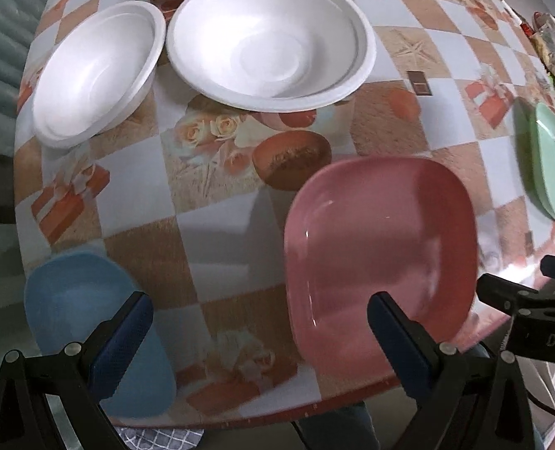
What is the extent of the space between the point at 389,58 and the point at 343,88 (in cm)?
9.4

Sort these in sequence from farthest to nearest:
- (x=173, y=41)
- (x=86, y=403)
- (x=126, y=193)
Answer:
(x=126, y=193) > (x=173, y=41) > (x=86, y=403)

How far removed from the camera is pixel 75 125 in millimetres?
153

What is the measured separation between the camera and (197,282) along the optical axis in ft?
0.581

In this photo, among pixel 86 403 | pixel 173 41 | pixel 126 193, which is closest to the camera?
pixel 86 403

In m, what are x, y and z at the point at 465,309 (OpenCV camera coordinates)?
(0.151, 0.067, 0.155)

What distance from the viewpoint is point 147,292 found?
6.95 inches

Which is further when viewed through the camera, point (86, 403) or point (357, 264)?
point (357, 264)

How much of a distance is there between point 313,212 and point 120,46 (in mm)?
227

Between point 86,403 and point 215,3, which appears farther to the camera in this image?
point 215,3

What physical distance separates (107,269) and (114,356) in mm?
127

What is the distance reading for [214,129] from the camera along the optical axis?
0.574ft

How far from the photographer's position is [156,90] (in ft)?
0.569

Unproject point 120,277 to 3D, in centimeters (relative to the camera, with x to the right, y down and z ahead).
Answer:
(-11.9, 4.1, 16.6)

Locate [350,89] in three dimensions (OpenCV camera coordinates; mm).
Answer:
(47, -84, 139)

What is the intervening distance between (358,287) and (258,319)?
76 mm

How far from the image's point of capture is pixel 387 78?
0.576ft

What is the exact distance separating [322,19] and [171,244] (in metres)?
0.221

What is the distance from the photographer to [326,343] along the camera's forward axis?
0.565 feet

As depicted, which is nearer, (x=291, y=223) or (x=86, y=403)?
(x=86, y=403)

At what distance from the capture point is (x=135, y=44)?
0.511 feet

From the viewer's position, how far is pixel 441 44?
0.175m

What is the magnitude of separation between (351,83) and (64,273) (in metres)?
0.264
